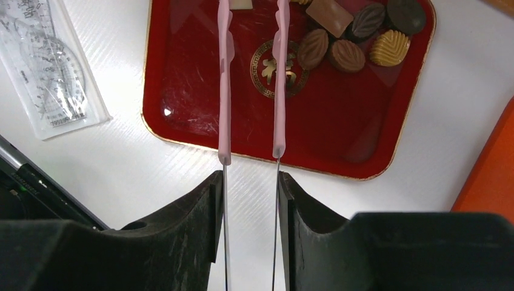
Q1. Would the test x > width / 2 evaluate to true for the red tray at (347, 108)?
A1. yes

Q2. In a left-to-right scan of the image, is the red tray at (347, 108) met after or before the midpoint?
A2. after

